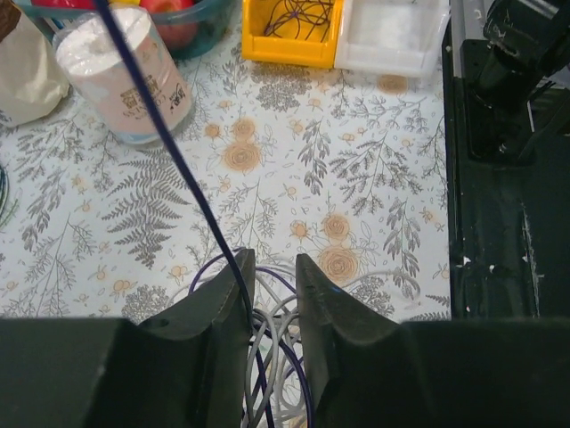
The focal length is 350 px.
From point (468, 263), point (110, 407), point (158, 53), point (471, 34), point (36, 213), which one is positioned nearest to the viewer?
point (110, 407)

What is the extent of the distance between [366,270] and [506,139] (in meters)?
0.233

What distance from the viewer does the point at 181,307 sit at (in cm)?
8.6

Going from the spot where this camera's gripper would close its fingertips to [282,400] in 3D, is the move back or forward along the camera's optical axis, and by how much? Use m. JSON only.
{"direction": "forward", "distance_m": 0.147}

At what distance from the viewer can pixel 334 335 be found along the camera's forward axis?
0.062 meters

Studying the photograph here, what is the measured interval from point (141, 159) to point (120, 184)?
4.0cm

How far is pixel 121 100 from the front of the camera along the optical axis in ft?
1.194

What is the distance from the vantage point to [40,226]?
0.391 m

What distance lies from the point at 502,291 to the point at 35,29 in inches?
23.69

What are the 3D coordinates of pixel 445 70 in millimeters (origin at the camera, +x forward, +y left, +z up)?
(460, -223, 194)

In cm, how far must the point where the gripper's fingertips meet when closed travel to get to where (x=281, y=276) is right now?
20.3

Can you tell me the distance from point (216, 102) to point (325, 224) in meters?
0.222

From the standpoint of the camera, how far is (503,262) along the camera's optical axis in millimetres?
342

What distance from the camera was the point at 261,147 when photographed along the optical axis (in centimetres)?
42.1

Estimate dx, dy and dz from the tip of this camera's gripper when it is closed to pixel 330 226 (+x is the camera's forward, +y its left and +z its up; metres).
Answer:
(0.220, -0.057, 0.009)

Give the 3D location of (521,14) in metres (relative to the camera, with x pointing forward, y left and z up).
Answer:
(0.320, -0.226, 0.188)

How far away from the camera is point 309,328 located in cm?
8.5

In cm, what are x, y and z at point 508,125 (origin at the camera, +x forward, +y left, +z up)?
(40.8, -27.2, 10.8)

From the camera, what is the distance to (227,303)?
0.290 feet

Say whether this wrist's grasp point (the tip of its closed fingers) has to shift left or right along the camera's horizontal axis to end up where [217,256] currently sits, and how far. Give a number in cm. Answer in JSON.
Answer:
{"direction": "left", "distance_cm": 6.1}

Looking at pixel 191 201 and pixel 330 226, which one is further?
pixel 191 201

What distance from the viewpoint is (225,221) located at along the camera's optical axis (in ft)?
1.245

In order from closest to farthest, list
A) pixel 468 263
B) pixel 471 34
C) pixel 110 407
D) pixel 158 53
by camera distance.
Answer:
pixel 110 407 < pixel 468 263 < pixel 158 53 < pixel 471 34

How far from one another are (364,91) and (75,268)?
40.1 cm

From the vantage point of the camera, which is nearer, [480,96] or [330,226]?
[330,226]

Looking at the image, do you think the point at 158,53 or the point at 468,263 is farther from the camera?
the point at 158,53
